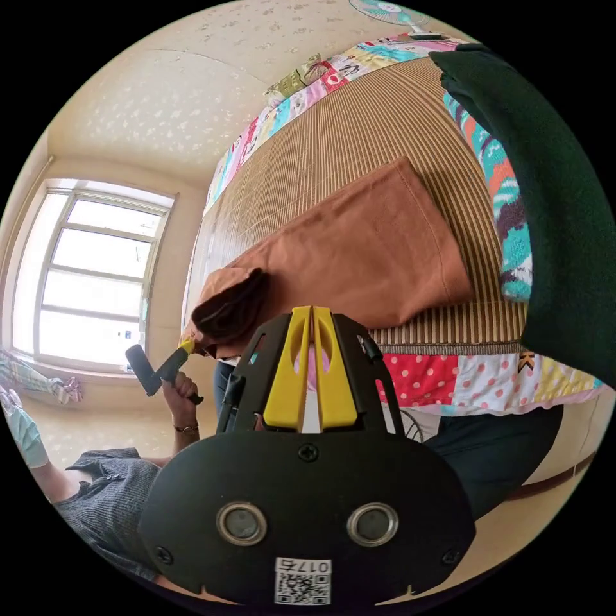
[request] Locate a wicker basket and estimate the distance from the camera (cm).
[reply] wicker basket not found
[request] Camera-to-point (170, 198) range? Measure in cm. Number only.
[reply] 132.3
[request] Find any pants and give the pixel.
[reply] (359, 256)
